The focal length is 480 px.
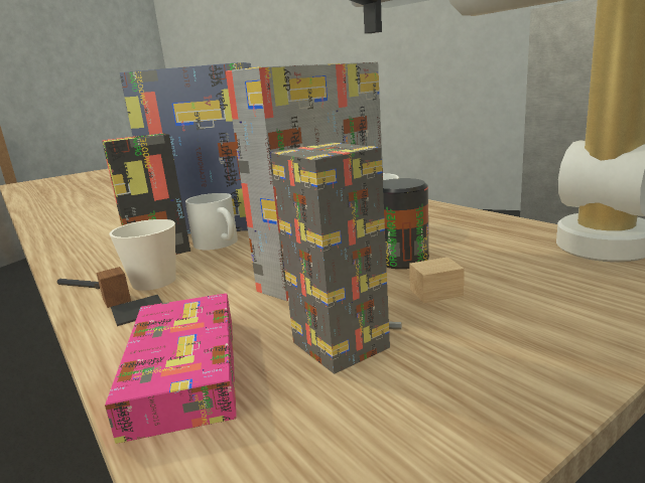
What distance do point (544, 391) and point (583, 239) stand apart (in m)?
0.310

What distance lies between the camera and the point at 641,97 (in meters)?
0.551

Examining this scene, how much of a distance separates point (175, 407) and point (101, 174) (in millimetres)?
1498

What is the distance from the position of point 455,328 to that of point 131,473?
31.1 centimetres

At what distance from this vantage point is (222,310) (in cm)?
48.0

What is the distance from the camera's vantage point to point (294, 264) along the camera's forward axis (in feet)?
1.417

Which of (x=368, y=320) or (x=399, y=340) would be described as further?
(x=399, y=340)

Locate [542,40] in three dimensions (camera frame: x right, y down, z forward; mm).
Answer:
(1003, -916, 2145)

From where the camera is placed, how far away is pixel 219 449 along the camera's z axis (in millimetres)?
346

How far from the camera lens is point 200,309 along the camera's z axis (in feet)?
1.598

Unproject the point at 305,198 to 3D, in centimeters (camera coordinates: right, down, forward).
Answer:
(-1.3, -3.5, 38.6)

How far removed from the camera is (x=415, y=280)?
55.0 cm

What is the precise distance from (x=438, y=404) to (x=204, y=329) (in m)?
0.219

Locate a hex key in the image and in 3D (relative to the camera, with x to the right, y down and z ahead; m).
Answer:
(79, 283), at (-0.339, 0.058, 0.671)

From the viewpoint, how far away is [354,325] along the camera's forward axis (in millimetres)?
421

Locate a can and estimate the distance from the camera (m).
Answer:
(405, 221), 0.609 m

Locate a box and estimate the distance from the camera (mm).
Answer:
(174,370), 383 mm

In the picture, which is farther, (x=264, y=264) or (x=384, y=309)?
(x=264, y=264)

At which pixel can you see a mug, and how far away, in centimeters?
[212, 220], 76.7 centimeters

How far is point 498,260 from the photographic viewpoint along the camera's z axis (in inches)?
25.07
